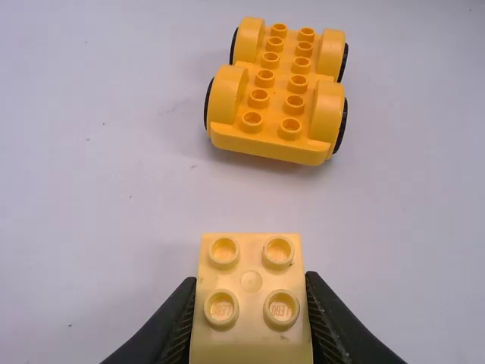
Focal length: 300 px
Depth estimate for the pale yellow block @ <251, 298>, please. Report lengths in mm. A rough figure will do. Number only.
84
